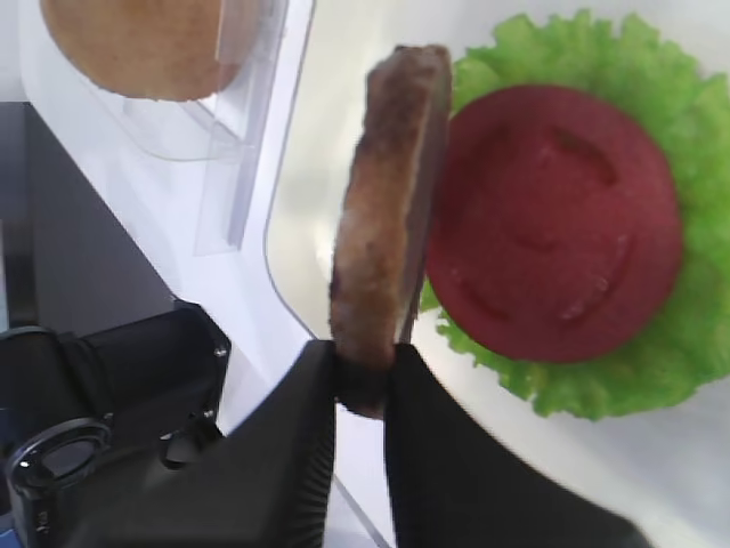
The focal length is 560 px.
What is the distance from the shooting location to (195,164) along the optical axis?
0.376 meters

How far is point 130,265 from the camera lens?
0.503 meters

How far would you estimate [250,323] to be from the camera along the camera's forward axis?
36.2 cm

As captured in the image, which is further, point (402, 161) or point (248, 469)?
point (402, 161)

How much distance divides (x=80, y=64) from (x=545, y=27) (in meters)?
0.196

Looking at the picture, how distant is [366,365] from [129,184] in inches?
16.47

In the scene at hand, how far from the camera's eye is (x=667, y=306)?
0.148 m

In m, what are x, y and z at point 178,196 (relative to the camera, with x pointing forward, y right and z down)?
(0.404, -0.137, -0.043)

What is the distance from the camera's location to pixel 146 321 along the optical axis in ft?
1.423

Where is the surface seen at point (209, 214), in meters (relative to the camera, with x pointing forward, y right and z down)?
(0.323, -0.092, -0.025)

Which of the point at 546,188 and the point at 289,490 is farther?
the point at 546,188

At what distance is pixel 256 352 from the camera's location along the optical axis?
14.32 inches

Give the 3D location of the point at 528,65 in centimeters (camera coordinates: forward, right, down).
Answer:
(16.2, 4.6, -5.5)

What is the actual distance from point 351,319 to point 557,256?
3.21 inches

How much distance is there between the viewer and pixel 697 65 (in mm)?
150

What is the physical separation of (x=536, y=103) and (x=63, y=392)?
35.3cm

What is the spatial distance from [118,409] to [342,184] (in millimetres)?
245

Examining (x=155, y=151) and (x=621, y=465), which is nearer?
(x=621, y=465)

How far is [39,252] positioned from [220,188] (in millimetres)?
561

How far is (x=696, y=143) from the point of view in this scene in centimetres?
13.8

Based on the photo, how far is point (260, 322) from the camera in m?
0.351

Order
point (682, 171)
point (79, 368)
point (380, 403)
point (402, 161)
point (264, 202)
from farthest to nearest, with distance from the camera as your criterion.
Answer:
point (79, 368) → point (264, 202) → point (682, 171) → point (380, 403) → point (402, 161)

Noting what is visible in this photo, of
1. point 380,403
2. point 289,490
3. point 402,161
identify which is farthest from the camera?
point 380,403
